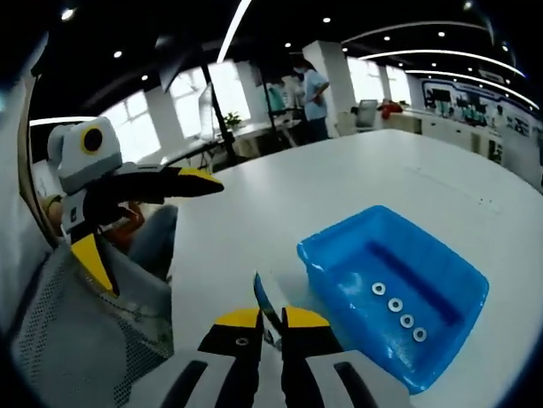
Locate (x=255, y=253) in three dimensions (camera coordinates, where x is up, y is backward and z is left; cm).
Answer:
(-6.9, -25.2, 2.3)

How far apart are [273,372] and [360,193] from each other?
32.5 centimetres

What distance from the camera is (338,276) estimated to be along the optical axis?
0.599ft

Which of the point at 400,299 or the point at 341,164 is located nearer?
the point at 400,299

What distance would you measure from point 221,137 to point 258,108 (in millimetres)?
3779

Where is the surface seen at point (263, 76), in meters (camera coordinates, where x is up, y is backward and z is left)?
(1.212, -1.472, 0.068)

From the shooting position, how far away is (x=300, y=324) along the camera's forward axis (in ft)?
0.259

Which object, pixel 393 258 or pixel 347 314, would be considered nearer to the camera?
pixel 347 314

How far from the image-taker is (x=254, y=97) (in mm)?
3910

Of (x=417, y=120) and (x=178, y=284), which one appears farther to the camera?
(x=417, y=120)

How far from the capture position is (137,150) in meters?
3.381

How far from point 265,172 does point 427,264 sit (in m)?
0.469

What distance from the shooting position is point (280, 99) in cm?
159.0

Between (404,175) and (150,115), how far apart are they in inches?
180.43

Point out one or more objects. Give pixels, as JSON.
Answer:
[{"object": "tweezers", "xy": [266, 305]}]

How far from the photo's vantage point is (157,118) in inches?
130.78

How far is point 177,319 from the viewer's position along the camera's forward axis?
0.168 meters

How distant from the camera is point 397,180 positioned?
346mm
